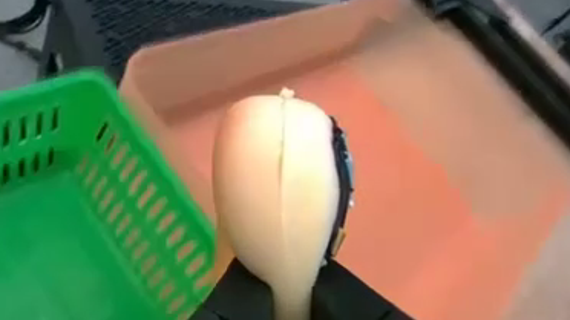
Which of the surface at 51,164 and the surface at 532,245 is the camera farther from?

the surface at 532,245

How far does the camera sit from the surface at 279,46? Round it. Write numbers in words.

thirty centimetres

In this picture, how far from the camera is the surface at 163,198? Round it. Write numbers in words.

nineteen centimetres

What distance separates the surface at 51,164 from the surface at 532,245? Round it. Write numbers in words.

thirty-six centimetres

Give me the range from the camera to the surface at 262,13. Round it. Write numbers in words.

eighty-eight centimetres

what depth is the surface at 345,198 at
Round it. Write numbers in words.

ten centimetres

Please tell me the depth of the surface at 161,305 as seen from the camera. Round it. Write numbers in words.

twenty-one centimetres

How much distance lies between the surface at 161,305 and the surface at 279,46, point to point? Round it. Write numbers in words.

sixteen centimetres

